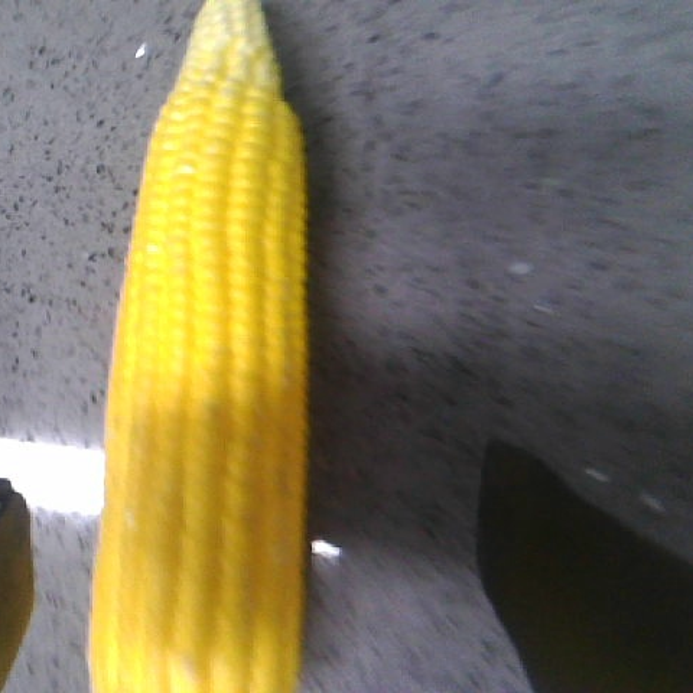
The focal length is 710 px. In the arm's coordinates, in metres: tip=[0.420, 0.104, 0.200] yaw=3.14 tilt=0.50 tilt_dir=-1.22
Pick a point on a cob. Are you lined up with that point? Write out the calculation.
Cob: at (199, 562)
Going straight down, the gripper lands at: (299, 490)
Offset right in the image ≈ -0.020 m
Offset up in the image ≈ -0.013 m
Image right, in the arm's axes = (cos(yaw), sin(yaw)) = (cos(3.14), sin(3.14)) = (-1.000, 0.002)
Image up, in the arm's axes = (-sin(yaw), cos(yaw)) = (-0.002, -1.000)
Move = offset right · image right + offset up · image up = -0.020 · (-1.000, 0.002) + (-0.013) · (-0.002, -1.000) = (0.020, 0.013) m
New position = tip + move = (0.420, 0.104) + (0.020, 0.013) = (0.440, 0.117) m
Length of the move = √(0.020² + 0.013²) = 0.024 m
Lined up (within 0.02 m)? 0.024 ≥ 0.02, so no
